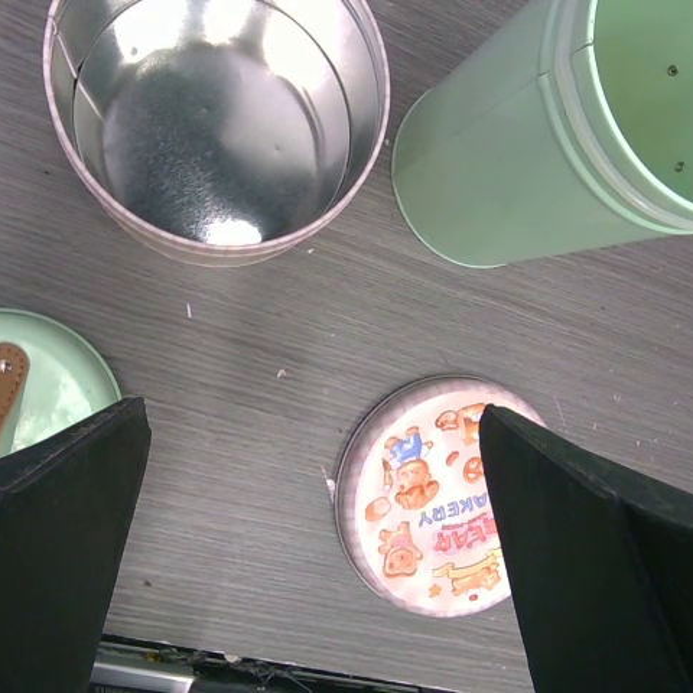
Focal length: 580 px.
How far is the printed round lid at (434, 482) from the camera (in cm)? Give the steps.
True size ≈ 12.8 cm
Edges: (409, 610), (455, 377)
Apparent size = sqrt((455 - 409)^2 + (610 - 377)^2) = 237 px
Distance from the camera = focal length * true size / apparent size = 580 * 12.8 / 237 = 31.3 cm
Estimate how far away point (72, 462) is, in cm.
10.4
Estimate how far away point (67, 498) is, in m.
0.10
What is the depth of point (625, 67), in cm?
23.0
